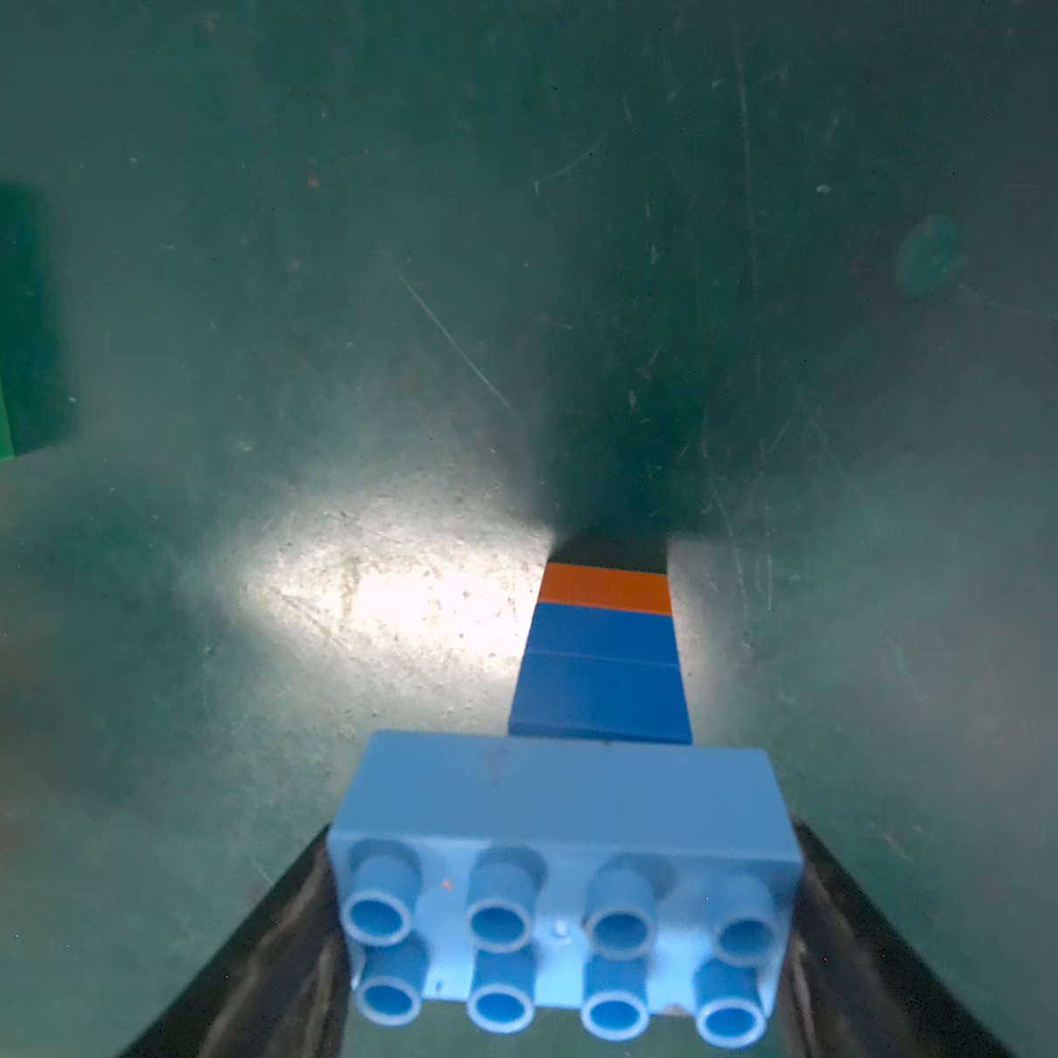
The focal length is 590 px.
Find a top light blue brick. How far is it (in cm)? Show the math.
Pixel: (553, 872)
Edge pixels: (336, 875), (792, 901)
Apparent size = sqrt((792 - 336)^2 + (901 - 875)^2) = 457 px
Actual size ≈ 6.0 cm
Distance = focal length * actual size / apparent size = 590 * 6.0 / 457 = 7.7 cm
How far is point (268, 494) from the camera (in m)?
0.159
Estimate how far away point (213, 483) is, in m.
0.159
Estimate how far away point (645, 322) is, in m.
0.134
